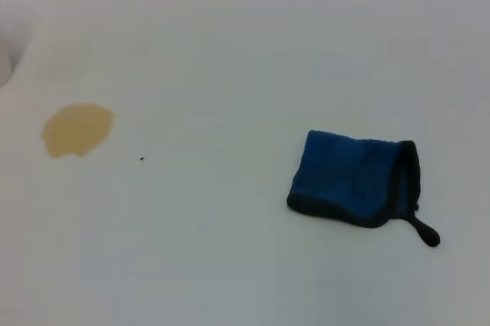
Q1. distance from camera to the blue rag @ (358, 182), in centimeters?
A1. 57.2 cm

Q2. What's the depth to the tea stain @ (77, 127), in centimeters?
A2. 62.3 cm

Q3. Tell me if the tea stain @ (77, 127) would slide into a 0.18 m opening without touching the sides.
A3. yep

